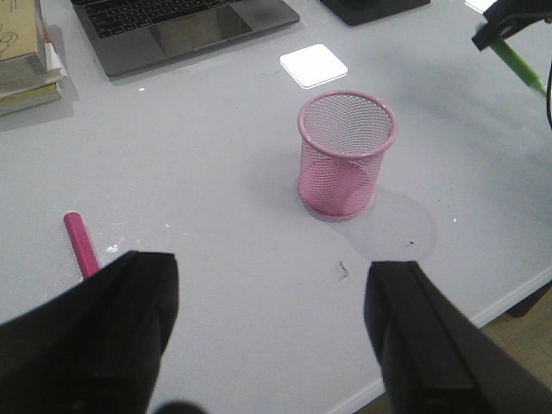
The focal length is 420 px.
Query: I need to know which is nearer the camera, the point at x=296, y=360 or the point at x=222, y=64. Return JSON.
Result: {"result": "point at x=296, y=360"}
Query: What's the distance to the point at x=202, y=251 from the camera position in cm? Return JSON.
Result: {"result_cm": 41.0}
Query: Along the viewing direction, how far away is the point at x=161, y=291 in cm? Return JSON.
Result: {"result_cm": 9.7}
